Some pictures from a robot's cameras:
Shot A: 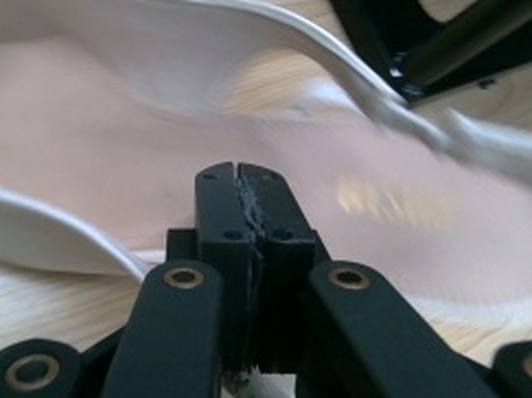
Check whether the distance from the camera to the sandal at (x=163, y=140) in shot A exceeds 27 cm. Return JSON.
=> {"answer": false}
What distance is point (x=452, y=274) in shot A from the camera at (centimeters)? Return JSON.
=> {"answer_cm": 21.3}
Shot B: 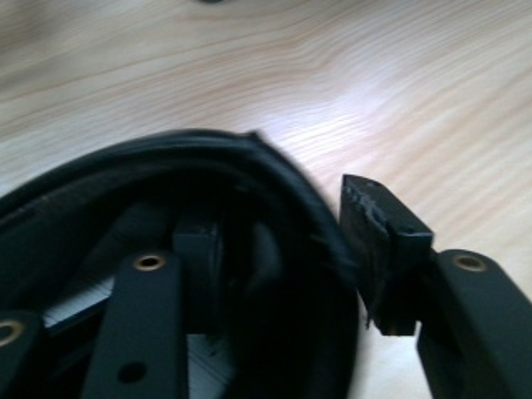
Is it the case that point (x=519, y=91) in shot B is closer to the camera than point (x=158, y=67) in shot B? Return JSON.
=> {"answer": false}
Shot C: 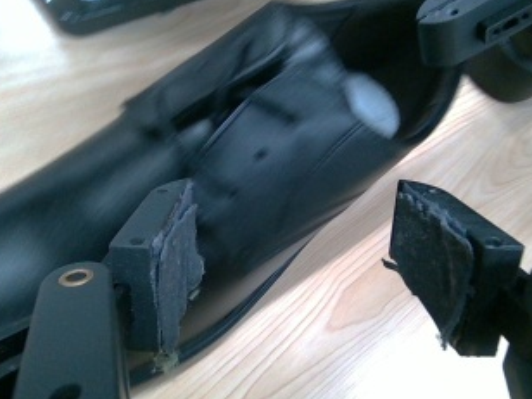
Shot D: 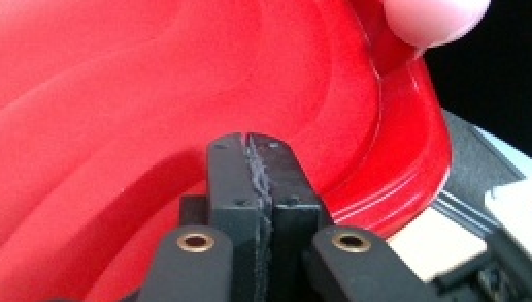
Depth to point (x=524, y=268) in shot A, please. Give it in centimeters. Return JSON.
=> {"answer_cm": 23.3}
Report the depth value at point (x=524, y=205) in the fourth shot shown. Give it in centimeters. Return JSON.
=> {"answer_cm": 22.2}
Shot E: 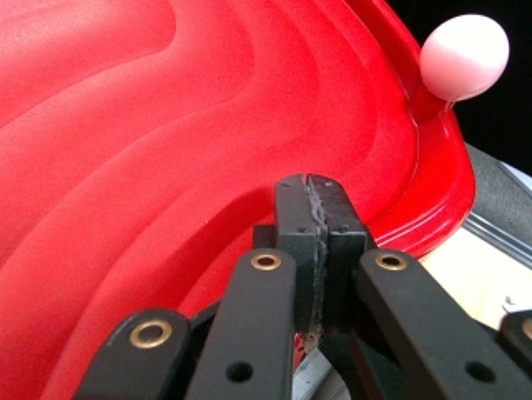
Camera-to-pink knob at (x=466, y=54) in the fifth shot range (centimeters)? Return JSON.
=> {"answer_cm": 13.3}
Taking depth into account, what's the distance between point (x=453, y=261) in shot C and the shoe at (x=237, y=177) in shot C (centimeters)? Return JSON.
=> {"answer_cm": 7.9}
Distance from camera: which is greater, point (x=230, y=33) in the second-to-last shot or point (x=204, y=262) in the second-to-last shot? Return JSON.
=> {"answer": "point (x=230, y=33) in the second-to-last shot"}
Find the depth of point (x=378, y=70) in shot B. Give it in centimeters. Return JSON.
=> {"answer_cm": 18.1}
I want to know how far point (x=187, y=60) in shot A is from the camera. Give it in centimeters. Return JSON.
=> {"answer_cm": 17.1}
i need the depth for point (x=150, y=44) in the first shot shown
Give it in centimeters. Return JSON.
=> {"answer_cm": 16.5}
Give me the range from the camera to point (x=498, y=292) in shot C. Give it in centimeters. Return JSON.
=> {"answer_cm": 7.4}
